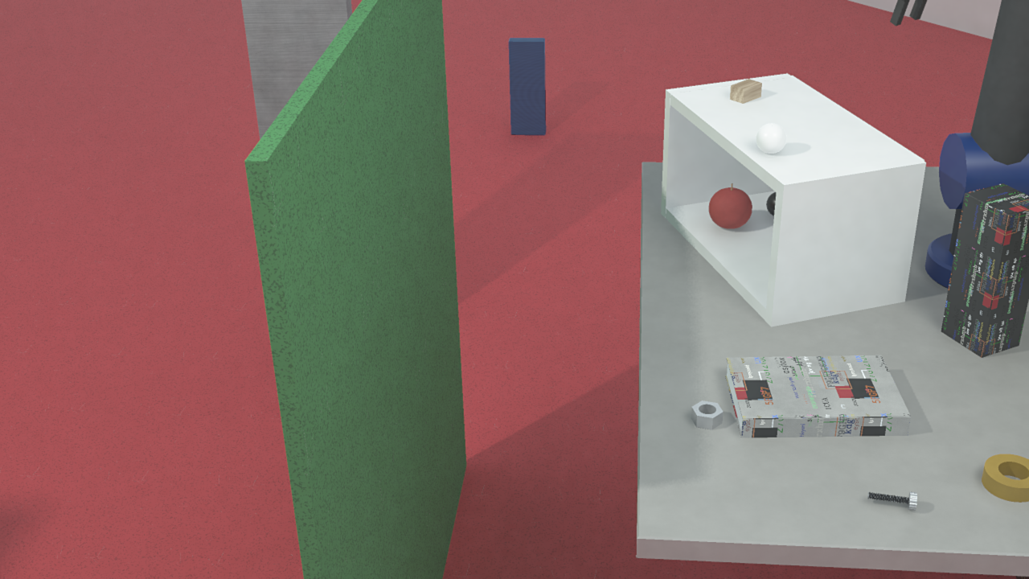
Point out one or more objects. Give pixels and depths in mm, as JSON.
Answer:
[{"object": "block", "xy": [745, 91], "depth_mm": 1766}]

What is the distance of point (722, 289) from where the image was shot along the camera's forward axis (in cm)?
171.4

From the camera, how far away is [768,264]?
5.698 ft

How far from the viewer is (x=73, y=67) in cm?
478.1

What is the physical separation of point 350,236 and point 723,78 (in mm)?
3304

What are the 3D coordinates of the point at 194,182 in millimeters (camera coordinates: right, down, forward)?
(-989, -330, 3770)

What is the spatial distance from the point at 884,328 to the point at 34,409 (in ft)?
6.269

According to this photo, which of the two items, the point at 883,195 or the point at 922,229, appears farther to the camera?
the point at 922,229

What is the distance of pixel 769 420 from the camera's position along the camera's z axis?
4.573 ft

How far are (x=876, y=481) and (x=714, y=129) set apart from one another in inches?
22.61

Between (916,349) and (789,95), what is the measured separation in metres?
0.447

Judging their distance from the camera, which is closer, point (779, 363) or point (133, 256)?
point (779, 363)

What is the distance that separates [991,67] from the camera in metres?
1.555

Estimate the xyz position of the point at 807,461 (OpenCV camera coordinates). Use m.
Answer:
(0.328, 0.193, 1.364)

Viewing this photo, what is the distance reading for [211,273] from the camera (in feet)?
10.642

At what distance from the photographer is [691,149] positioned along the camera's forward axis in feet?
6.146

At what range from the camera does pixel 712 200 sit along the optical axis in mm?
1823

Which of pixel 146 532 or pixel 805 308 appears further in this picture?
pixel 146 532
